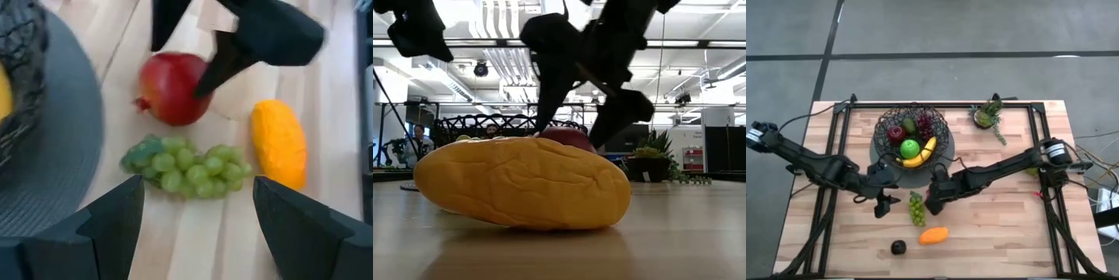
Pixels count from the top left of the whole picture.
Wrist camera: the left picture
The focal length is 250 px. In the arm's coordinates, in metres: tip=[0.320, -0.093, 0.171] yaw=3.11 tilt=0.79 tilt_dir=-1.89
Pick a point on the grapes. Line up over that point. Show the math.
Grapes: at (186, 165)
Where the gripper would land: (141, 223)
Gap right in the image ≈ 0.031 m
Gap up in the image ≈ 0.048 m
Image right, in the arm's axes = (cos(yaw), sin(yaw)) = (cos(3.11), sin(3.11)) = (-1.000, 0.032)
Image up, in the arm's axes = (-sin(yaw), cos(yaw)) = (-0.032, -1.000)
Move = gap right × image right + gap up × image up = 0.031 × (-1.000, 0.032) + 0.048 × (-0.032, -1.000) = (-0.033, -0.047) m
Goal = tip + move = (0.320, -0.093) + (-0.033, -0.047) = (0.287, -0.140) m
Length of the move = √((-0.033)² + (-0.047)²) = 0.057 m
Lined up before the move (within 0.02 m)? 0.057 ≥ 0.02, so no
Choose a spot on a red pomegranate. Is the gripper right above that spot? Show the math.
Red pomegranate: at (173, 87)
Where the gripper would land: (141, 223)
Gap right in the image ≈ 0.012 m
Gap up in the image ≈ 0.118 m
Image right, in the arm's axes = (cos(yaw), sin(yaw)) = (cos(3.11), sin(3.11)) = (-1.000, 0.032)
Image up, in the arm's axes = (-sin(yaw), cos(yaw)) = (-0.032, -1.000)
Move = gap right × image right + gap up × image up = 0.012 × (-1.000, 0.032) + 0.118 × (-0.032, -1.000) = (-0.016, -0.118) m
Goal = tip + move = (0.320, -0.093) + (-0.016, -0.118) = (0.304, -0.211) m
Length of the move = √((-0.016)² + (-0.118)²) = 0.119 m
Lined up (within 0.02 m)? 0.119 ≥ 0.02, so no
